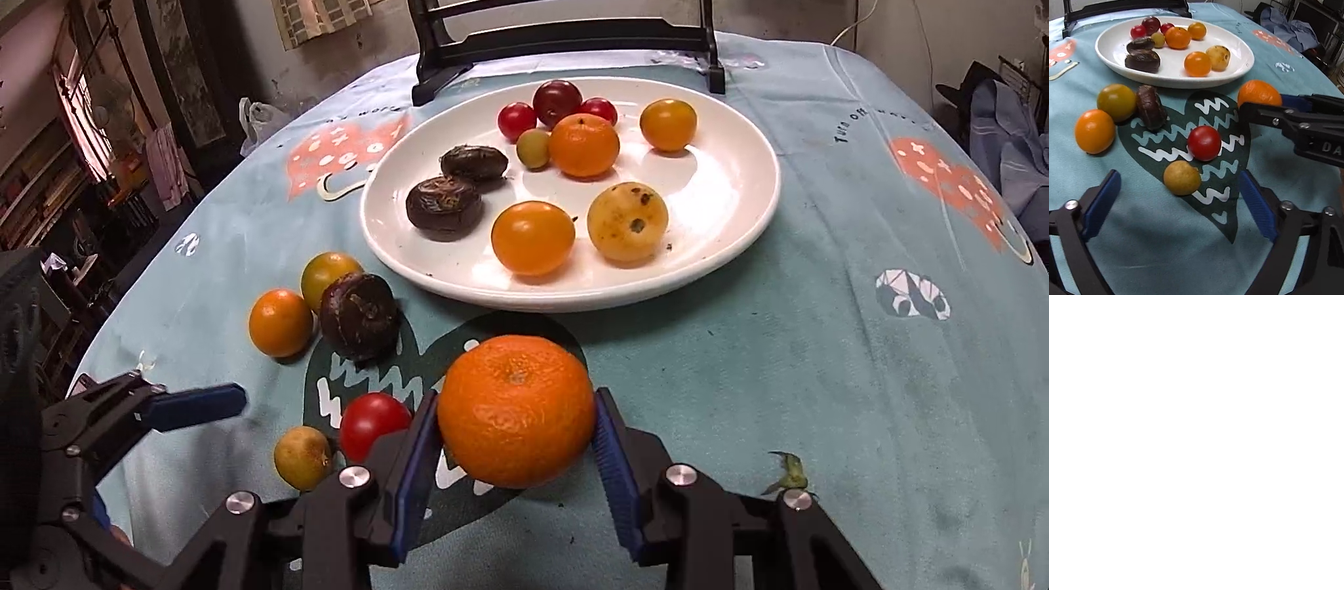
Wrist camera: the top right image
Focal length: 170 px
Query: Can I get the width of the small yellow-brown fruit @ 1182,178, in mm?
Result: About 28 mm.
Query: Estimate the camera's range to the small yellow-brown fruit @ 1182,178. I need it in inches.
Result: Around 4.6 in.
